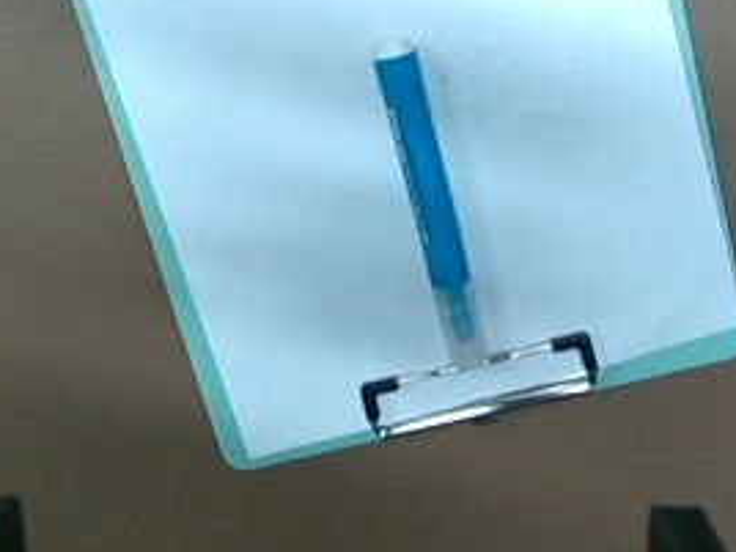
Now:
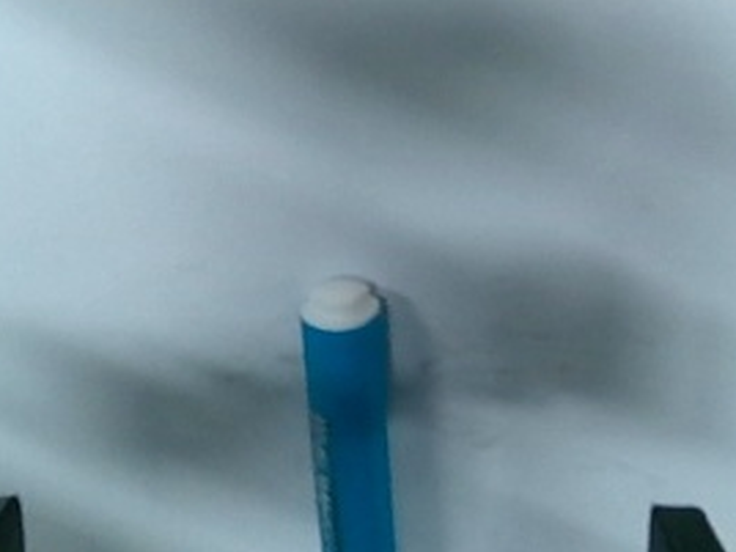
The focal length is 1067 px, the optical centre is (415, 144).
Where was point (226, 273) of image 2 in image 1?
[330, 48]
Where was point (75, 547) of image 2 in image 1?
[273, 227]
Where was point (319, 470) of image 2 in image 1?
[398, 141]
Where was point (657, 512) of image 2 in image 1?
on the gripper
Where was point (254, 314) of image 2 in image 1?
[348, 68]
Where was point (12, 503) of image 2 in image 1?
on the gripper
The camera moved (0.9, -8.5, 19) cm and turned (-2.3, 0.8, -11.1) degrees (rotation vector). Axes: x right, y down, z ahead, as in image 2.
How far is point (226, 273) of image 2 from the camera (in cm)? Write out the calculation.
Same point in image 1: (330, 48)
Lens distortion: small
Without the rotation = (330, 48) rotated by (2.3, -0.8, 11.1) degrees = (339, -11)
Parallax in y = -11 - 273 = -284 px
Pixels from centre = -11 - 144 = -155 px
Depth = (focal length * move down - pixels from centre * move ahead) / parallax = (1067 * (-8.5) - (-155) * 19) / (-284) = (-9069.5 - (-2945)) / (-284) = -6124.5 / (-284) = 21.6 cm
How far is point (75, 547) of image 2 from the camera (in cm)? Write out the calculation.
Same point in image 1: (273, 227)
Lens distortion: small
Without the rotation = (273, 227) rotated by (2.3, -0.8, 11.1) degrees = (249, 154)
Parallax in y = 154 - 547 = -393 px
Pixels from centre = 154 - 144 = 10 px
Depth = (focal length * move down - pixels from centre * move ahead) / parallax = (1067 * (-8.5) - 10 * 19) / (-393) = (-9069.5 - 190) / (-393) = -9259.5 / (-393) = 23.6 cm
